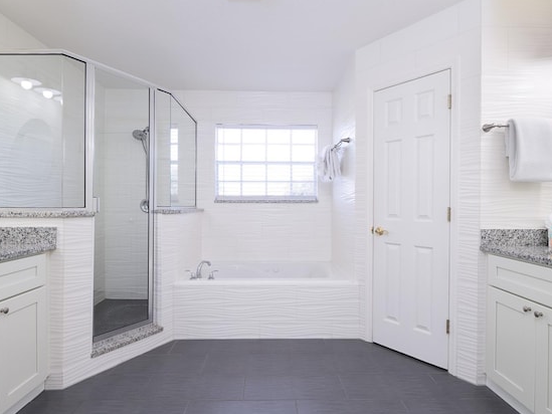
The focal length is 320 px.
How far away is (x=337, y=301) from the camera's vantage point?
8.38ft

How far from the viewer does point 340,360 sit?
7.25 ft

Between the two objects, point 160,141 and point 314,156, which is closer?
point 160,141

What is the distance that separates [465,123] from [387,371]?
1679mm

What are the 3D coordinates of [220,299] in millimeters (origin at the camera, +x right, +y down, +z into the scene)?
(-445, 749, 2550)

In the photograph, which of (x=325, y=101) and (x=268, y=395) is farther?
(x=325, y=101)

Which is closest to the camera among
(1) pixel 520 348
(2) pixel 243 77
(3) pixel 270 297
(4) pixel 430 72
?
(1) pixel 520 348

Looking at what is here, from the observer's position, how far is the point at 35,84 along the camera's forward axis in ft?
6.67

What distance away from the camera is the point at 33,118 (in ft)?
6.71

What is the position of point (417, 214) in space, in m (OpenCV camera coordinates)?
(1.00, 0.05, 2.24)

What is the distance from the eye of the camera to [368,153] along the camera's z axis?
2.50 meters

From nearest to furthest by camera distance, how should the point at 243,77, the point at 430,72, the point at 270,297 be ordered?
the point at 430,72
the point at 270,297
the point at 243,77

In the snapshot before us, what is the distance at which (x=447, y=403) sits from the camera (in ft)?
5.73

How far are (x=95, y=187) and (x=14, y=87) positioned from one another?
0.81 m

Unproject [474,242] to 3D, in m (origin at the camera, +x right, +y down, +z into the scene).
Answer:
(1.23, 0.22, 1.96)

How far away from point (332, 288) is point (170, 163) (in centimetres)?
178

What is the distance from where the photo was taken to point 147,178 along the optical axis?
2.46 meters

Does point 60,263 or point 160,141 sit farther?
point 160,141

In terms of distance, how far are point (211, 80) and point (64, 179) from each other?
1.86 meters

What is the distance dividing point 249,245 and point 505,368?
2.52 m

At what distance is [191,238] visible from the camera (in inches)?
124

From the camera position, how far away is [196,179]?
12.0ft

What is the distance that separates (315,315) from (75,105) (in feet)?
7.47
